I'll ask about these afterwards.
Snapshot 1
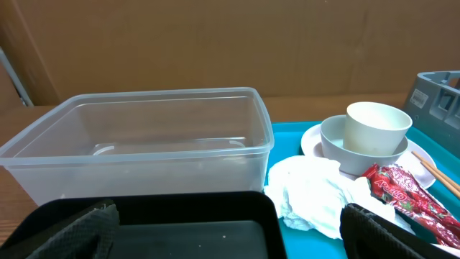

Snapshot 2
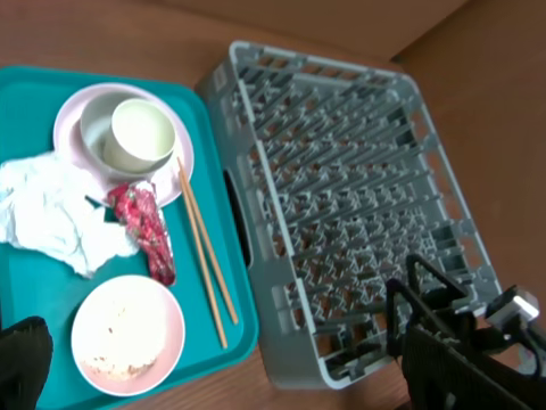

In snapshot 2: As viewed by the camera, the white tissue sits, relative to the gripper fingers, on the left.
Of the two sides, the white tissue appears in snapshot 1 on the right.
